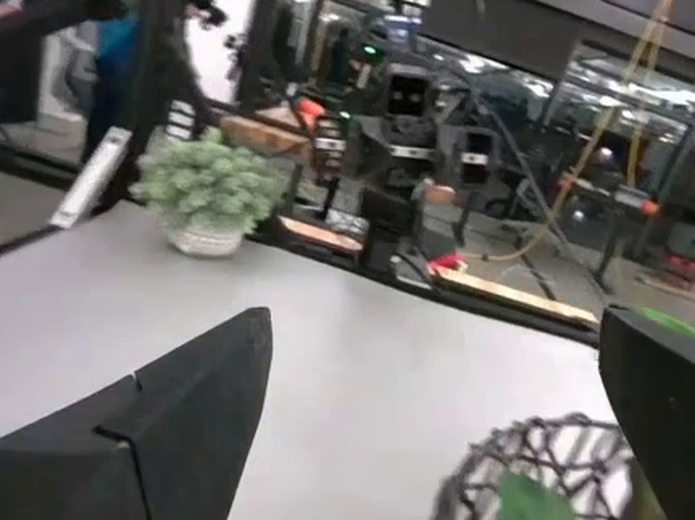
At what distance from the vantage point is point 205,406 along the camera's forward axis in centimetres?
7.8

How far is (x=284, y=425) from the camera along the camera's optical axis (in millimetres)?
415

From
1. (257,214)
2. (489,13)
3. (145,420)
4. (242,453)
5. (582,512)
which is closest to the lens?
(145,420)

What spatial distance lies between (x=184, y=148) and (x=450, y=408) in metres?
0.403

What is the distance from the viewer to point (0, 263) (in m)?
0.522

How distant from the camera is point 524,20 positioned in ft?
12.347

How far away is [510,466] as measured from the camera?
0.280 m

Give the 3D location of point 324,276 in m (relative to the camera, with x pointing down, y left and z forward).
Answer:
(0.021, 0.028, 0.713)

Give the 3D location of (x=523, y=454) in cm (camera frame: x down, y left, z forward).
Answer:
(10.9, -9.9, 28.8)

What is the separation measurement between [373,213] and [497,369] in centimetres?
26.0

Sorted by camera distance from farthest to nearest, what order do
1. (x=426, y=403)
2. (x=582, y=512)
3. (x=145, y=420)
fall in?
(x=426, y=403)
(x=582, y=512)
(x=145, y=420)

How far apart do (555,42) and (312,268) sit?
3.831m

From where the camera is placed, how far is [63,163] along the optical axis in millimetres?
794

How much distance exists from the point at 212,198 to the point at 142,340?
191 millimetres

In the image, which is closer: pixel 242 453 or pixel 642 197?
pixel 242 453

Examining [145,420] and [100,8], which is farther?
[100,8]

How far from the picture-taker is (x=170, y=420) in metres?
0.068

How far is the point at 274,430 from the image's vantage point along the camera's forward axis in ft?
1.335

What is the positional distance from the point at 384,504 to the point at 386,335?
0.829 ft

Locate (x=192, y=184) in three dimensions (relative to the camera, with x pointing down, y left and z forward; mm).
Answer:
(-84, 168, 594)

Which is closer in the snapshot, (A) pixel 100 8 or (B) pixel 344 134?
(B) pixel 344 134

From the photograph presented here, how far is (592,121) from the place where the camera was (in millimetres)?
3941

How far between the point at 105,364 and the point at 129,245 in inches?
9.61
